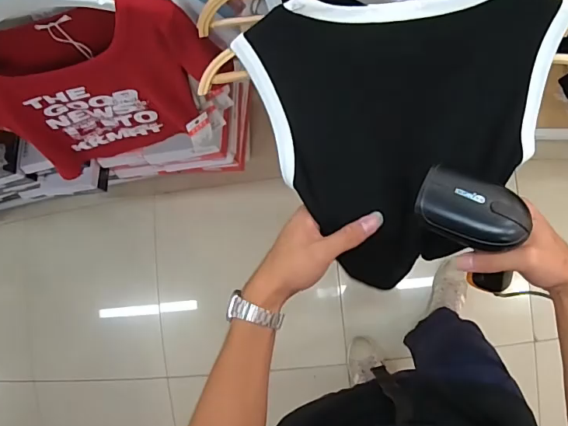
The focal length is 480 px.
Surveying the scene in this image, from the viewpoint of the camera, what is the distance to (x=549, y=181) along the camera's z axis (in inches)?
53.09

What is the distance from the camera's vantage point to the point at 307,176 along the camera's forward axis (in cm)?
45.0

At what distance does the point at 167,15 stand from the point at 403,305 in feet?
3.303

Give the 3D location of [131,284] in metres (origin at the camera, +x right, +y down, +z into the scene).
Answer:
(-0.486, 0.206, 1.438)

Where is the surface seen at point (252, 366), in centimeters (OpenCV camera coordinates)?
(-3.3, 14.3, 43.7)

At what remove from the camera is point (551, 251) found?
367mm

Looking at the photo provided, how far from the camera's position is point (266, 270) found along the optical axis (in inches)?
18.02

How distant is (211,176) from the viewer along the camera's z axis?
4.474ft

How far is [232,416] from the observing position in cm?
41.2

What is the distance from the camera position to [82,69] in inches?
24.35

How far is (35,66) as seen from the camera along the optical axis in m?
0.586

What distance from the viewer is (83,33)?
1.803 feet

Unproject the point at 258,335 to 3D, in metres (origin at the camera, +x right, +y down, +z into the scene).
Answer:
(-0.027, 0.115, 0.446)
